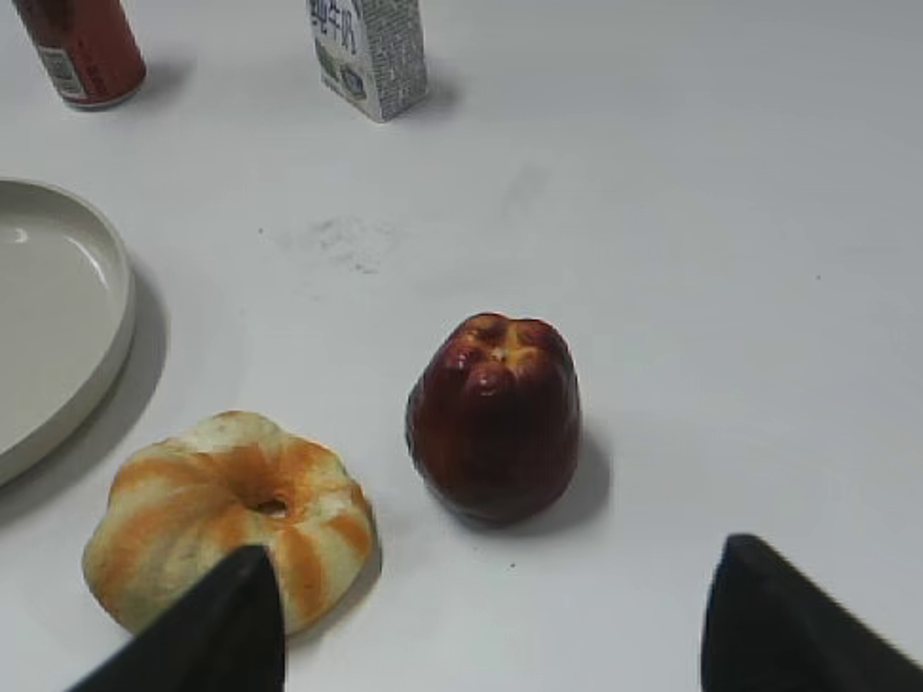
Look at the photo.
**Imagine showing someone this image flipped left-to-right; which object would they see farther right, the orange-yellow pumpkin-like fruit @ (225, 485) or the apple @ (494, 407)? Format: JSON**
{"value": "the orange-yellow pumpkin-like fruit"}

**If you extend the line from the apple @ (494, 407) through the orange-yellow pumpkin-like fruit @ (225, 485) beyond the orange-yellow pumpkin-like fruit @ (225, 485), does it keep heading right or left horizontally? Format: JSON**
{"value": "left"}

